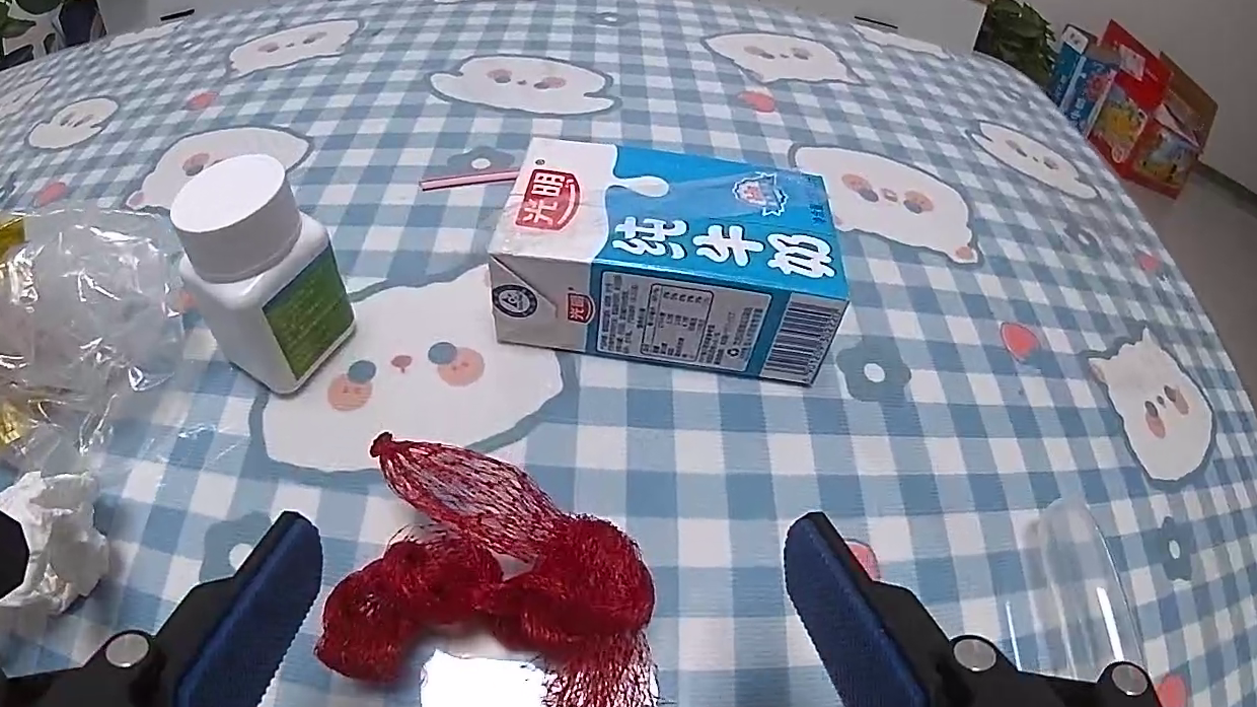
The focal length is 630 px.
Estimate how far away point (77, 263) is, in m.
0.15
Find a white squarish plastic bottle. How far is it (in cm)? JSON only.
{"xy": [263, 269], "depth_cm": 16.1}
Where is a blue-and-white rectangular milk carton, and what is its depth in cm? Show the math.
Location: (668, 273)
Opposite edges: (494, 232), (847, 285)
Size in pixels = √((847 - 494)² + (285 - 232)²) = 357 px
Actual size ≈ 10.7 cm
Distance = focal length × actual size / size in pixels = 630 × 10.7 / 357 = 18.9 cm
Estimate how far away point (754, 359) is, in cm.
19.3
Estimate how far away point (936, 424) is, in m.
0.19
